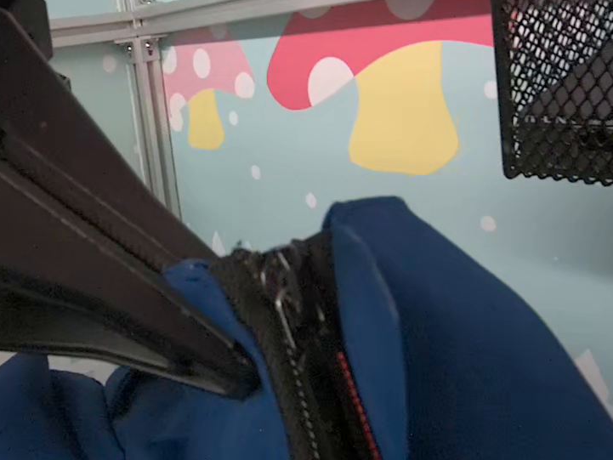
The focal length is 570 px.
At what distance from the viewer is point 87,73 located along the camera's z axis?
2.169ft

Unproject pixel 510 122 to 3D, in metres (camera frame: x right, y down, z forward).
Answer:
(0.083, -0.044, 0.262)

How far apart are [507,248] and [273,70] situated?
274 millimetres

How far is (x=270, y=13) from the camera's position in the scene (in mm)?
522

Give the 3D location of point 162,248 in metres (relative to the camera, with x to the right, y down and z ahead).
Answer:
(-0.027, 0.003, 0.101)

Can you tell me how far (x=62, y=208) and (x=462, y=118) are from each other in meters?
0.425

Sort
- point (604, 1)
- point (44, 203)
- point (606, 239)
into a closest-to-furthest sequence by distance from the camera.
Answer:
point (44, 203) → point (604, 1) → point (606, 239)

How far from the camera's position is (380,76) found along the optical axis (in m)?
0.513

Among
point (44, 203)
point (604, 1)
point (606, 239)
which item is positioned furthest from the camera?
point (606, 239)

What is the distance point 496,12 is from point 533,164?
64 millimetres

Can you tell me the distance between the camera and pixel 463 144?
0.483 metres

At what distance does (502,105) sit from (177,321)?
0.201 m

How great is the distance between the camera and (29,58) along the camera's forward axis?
9.6 centimetres

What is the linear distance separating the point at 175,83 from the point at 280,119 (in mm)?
182

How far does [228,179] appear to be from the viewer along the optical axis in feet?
2.246

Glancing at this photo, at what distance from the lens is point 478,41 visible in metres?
0.454

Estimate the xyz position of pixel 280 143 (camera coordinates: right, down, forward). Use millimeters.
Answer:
(-32, -88, 613)

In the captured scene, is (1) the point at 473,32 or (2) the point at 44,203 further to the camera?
(1) the point at 473,32

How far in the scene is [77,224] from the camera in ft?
0.306

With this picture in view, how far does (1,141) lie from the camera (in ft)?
0.302

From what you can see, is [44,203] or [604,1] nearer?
[44,203]

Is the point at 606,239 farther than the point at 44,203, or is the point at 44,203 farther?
the point at 606,239

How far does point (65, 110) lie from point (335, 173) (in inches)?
19.03
